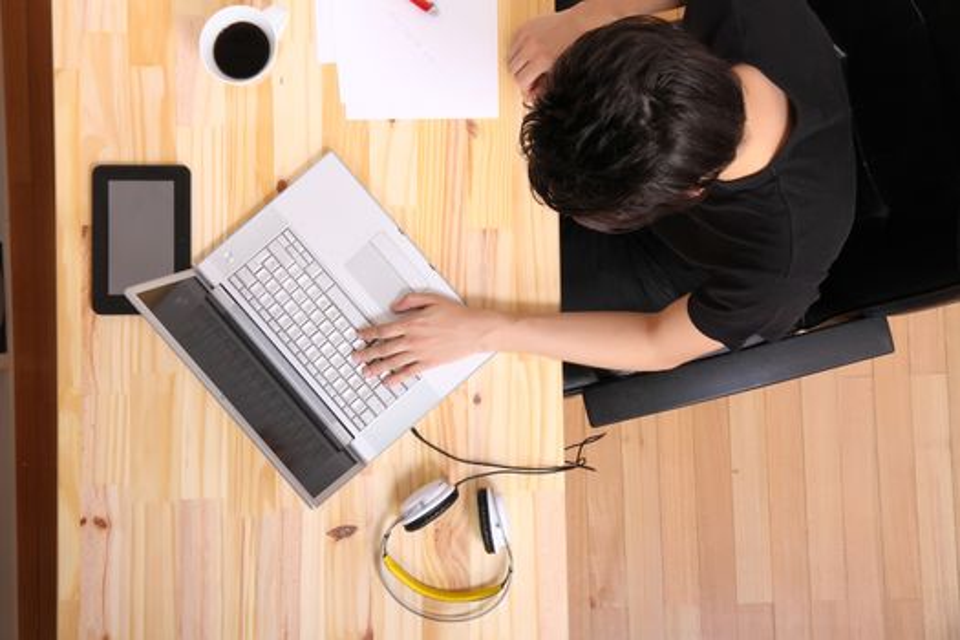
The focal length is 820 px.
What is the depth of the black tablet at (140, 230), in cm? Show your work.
Endpoints: (134, 164), (134, 314)
Physical size ≈ 17.1 cm
Size in the image = 314 - 164 = 150 px
Distance = focal length · physical size / size in the image = 820 · 17.1 / 150 = 93.5 cm
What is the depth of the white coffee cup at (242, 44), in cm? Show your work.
Endpoints: (198, 42), (279, 42)
Physical size ≈ 8.9 cm
Size in the image = 279 - 198 = 81 px
Distance = focal length · physical size / size in the image = 820 · 8.9 / 81 = 90.1 cm
